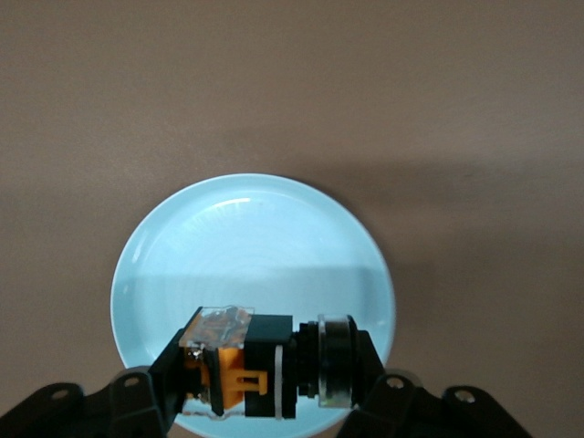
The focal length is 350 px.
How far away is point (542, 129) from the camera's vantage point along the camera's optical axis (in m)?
0.233

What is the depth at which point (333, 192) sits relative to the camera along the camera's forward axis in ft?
0.781

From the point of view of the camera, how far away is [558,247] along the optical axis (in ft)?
0.797

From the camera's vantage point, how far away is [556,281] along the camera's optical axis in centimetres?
24.6

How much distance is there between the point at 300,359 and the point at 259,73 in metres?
0.178

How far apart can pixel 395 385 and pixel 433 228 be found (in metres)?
0.153

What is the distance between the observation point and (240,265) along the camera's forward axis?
0.237 meters

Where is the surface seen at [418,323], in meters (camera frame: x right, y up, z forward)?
(0.088, -0.072, 0.251)

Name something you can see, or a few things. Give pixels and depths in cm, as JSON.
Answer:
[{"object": "blue plate", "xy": [255, 246], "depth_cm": 23.4}, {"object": "orange switch", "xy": [259, 365], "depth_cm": 12.8}]

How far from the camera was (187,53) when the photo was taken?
0.227m

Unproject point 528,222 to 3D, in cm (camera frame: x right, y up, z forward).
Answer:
(16.1, 0.0, 24.1)

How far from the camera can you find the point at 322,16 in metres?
0.224

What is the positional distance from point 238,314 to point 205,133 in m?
0.133

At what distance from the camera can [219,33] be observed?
0.740 feet

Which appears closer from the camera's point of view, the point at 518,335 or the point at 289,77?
the point at 289,77

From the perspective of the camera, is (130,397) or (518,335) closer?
(130,397)

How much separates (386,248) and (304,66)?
0.436 ft

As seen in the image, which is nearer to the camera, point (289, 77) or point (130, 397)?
point (130, 397)
